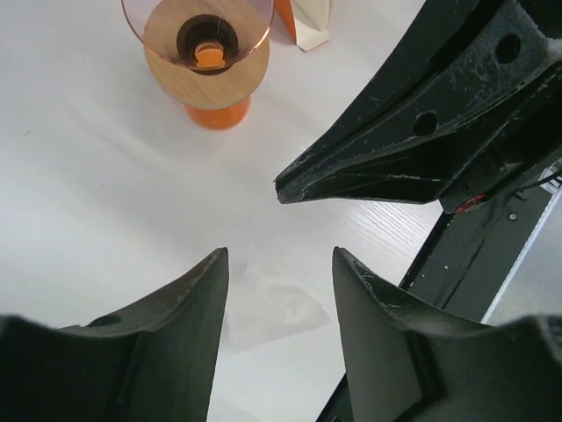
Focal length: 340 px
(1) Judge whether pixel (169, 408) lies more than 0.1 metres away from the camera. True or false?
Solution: false
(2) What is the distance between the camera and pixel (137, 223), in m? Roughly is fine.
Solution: 0.44 metres
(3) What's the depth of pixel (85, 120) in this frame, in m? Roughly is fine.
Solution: 0.44 metres
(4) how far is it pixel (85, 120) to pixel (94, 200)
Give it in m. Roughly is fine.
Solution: 0.10 metres
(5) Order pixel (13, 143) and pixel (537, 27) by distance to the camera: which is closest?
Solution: pixel (537, 27)
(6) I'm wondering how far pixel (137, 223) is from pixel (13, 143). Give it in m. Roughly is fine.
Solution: 0.18 metres
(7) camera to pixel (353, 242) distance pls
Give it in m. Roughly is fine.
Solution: 0.48 metres
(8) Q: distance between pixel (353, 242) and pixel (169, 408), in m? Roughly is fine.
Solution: 0.42 metres
